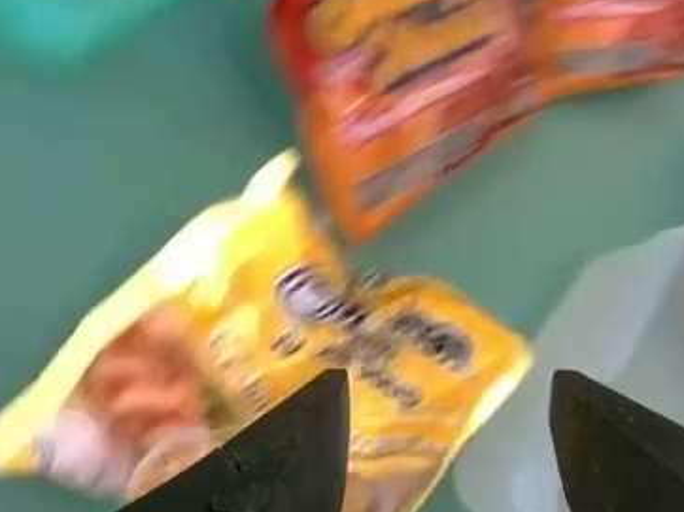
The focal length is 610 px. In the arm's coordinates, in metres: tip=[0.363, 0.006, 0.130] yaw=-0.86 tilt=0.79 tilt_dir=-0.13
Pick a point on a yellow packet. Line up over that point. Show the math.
Yellow packet: at (259, 369)
Spot straight below the gripper: (253, 390)
Gap right in the picture ≈ 0.001 m
Gap up in the picture ≈ 0.006 m
Picture right, in the arm's axes = (cos(yaw), sin(yaw)) = (cos(-0.86), sin(-0.86)) = (0.652, -0.758)
Picture up, in the arm's axes = (-sin(yaw), cos(yaw)) = (0.758, 0.652)
Move = gap right * picture right + gap up * picture up = 0.001 * (0.652, -0.758) + 0.006 * (0.758, 0.652) = (0.005, 0.003) m
Goal = tip + move = (0.363, 0.006) + (0.005, 0.003) = (0.368, 0.009) m
Length of the move = sqrt(0.005^2 + 0.003^2) = 0.006 m
Lined up before moving (within 0.02 m)? 0.006 < 0.02, so yes
